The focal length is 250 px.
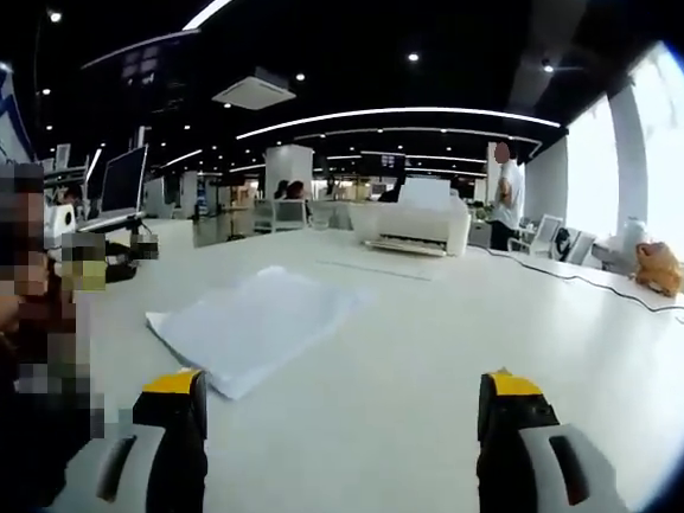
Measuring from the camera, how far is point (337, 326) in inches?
12.48

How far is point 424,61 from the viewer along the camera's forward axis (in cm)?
233.3

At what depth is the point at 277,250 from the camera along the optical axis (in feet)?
2.510

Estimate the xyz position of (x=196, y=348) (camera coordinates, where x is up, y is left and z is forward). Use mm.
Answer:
(-102, 163, 231)

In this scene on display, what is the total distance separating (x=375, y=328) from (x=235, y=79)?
354.6cm

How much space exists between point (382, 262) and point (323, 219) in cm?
67.6

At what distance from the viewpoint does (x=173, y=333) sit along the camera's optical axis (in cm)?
25.3

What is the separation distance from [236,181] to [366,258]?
5.386m

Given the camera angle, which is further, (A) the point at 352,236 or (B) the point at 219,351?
(A) the point at 352,236

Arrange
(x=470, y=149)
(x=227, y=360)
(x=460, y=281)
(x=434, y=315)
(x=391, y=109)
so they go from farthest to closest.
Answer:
(x=470, y=149), (x=391, y=109), (x=460, y=281), (x=434, y=315), (x=227, y=360)

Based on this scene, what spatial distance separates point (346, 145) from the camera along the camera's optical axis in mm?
5585

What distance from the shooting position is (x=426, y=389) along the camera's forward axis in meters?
0.197

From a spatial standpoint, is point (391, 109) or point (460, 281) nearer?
point (460, 281)

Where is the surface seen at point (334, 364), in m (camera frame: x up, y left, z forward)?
(-0.110, 0.007, 0.238)

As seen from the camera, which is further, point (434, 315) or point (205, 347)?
point (434, 315)

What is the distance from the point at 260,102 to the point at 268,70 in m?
0.681

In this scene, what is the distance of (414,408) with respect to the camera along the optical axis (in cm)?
17.5

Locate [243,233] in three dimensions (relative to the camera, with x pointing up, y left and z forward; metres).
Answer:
(0.492, 2.104, 5.054)

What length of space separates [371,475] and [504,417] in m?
0.110

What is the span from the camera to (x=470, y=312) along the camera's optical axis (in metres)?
0.358

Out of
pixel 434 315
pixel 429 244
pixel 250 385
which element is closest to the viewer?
pixel 250 385

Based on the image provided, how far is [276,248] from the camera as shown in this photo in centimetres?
79.5

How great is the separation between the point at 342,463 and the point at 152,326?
28.6 centimetres
